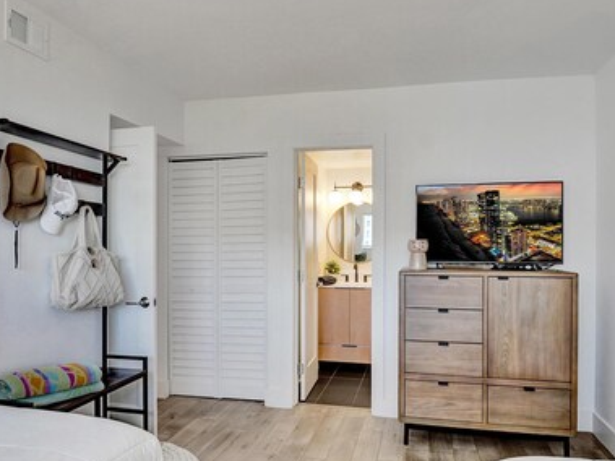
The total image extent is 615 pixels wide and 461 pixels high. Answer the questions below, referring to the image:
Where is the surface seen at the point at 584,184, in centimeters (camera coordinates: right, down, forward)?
(191, -31, 320)

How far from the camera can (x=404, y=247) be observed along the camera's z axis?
346 cm

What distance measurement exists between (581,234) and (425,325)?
130cm

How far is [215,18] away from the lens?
2.58 m

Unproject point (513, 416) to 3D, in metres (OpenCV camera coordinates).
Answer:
(1.26, 1.13, 2.73)

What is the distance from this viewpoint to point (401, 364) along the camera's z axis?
2930 millimetres

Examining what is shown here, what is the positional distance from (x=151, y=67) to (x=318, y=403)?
2816 millimetres

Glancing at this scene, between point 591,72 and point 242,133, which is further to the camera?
point 242,133

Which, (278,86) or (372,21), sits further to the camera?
(278,86)

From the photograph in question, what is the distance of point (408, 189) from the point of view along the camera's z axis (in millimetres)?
3486

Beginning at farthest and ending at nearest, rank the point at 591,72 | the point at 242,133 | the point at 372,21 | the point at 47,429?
the point at 242,133 > the point at 591,72 > the point at 372,21 > the point at 47,429

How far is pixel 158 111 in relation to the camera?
3549mm

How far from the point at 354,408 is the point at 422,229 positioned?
153cm

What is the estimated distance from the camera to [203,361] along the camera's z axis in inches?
153

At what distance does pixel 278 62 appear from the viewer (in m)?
3.14

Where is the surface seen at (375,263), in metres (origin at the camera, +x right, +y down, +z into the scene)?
(0.52, 0.26, 3.50)

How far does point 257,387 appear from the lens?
378cm

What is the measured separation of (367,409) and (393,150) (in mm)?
2032

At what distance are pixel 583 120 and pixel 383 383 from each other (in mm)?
2325

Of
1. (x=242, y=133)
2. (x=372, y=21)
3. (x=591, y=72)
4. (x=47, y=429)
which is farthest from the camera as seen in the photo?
(x=242, y=133)

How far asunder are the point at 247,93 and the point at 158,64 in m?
0.75

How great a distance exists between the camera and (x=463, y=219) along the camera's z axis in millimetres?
3328
